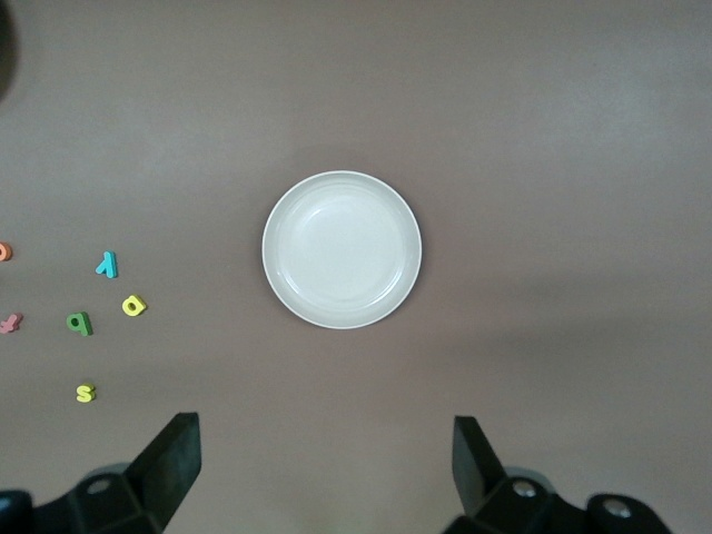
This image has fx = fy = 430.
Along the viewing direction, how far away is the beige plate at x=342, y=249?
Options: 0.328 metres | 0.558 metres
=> 0.558 metres
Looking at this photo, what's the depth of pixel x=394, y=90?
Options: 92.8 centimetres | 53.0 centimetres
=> 53.0 centimetres
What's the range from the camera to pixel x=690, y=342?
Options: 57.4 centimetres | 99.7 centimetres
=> 57.4 centimetres
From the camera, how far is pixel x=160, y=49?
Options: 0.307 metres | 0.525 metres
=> 0.525 metres
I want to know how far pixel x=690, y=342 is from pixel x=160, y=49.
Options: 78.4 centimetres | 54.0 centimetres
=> 78.4 centimetres
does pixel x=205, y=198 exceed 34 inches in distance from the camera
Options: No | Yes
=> No
